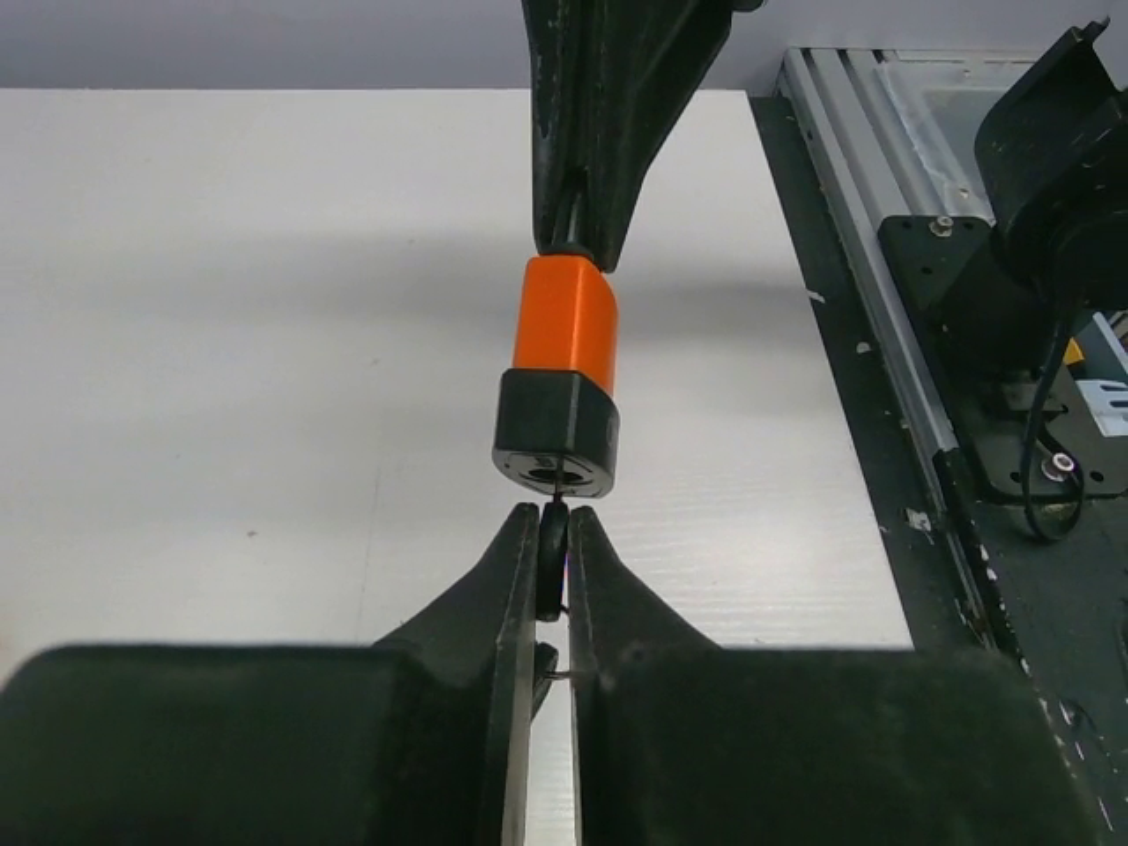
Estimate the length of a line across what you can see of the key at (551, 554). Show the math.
Real size ≈ 2.4 cm
Opposite edges: (548, 621), (555, 496)
Size in pixels = √((555 - 548)² + (621 - 496)²) = 125 px
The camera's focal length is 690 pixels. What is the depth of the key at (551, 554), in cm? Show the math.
Distance from the camera = focal length × real size / size in pixels = 690 × 2.4 / 125 = 13.2 cm
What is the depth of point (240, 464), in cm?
33.5
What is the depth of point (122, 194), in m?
0.44
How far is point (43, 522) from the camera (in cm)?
31.6
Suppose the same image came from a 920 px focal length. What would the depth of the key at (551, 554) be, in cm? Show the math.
Distance from the camera = focal length × real size / size in pixels = 920 × 2.4 / 125 = 17.7 cm
